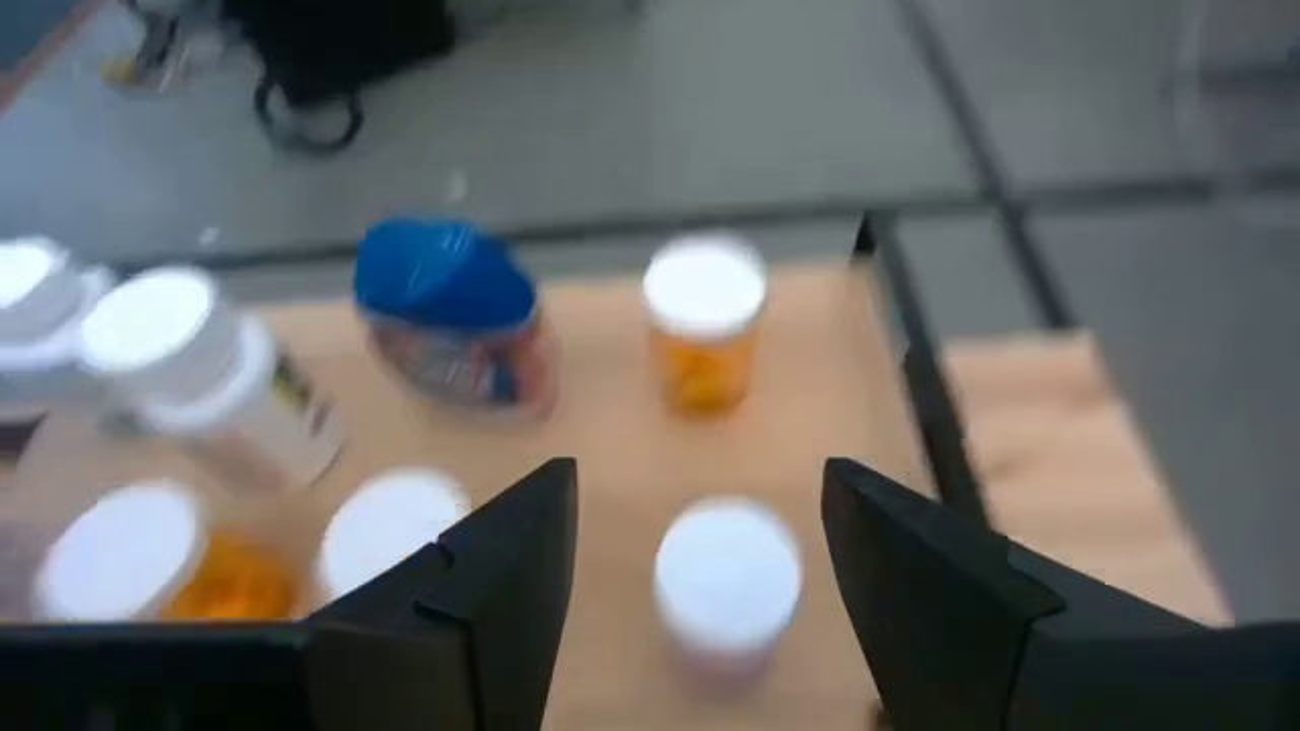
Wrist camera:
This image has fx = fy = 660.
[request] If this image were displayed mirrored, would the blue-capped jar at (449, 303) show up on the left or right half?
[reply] right
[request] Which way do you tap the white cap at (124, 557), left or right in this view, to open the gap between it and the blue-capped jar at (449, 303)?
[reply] left
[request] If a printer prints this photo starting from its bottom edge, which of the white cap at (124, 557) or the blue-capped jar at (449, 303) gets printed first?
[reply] the white cap
